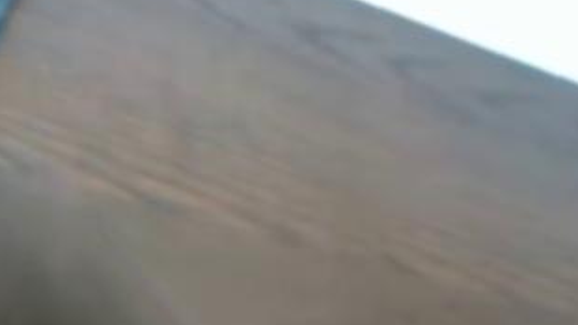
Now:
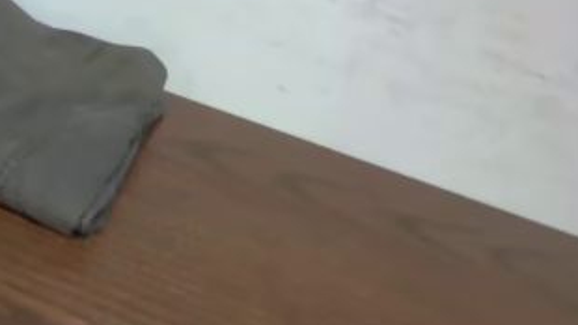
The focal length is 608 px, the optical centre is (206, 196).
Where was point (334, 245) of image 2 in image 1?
[234, 58]
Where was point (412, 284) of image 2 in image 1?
[306, 95]
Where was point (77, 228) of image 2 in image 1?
out of view
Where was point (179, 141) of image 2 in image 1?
out of view
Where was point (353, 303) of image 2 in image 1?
[246, 115]
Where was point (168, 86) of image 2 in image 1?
out of view
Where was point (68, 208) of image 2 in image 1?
out of view
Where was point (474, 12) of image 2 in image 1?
out of view
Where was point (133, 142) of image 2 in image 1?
out of view
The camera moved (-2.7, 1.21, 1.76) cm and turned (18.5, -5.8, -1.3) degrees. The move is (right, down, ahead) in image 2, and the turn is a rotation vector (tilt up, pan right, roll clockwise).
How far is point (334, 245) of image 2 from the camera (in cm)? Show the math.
Same point in image 1: (234, 58)
Lens distortion: small
With the camera's turn undone = (234, 58) rotated by (-18.5, 5.8, 1.3) degrees = (296, 258)
Parallax in x = 296 − 334 = -38 px
Pixels from centre = 296 − 206 = 90 px
Depth = (focal length × move right − pixels from centre × move ahead) / parallax = (608 × (-2.7) − 90 × 1.76) / (-38) = (-1641.6 − 158.4) / (-38) = -1800 / (-38) = 47.4 cm
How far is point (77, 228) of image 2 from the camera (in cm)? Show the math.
Same point in image 1: out of view, so can't triangulate
Depth by eye ≈ 37.5 cm
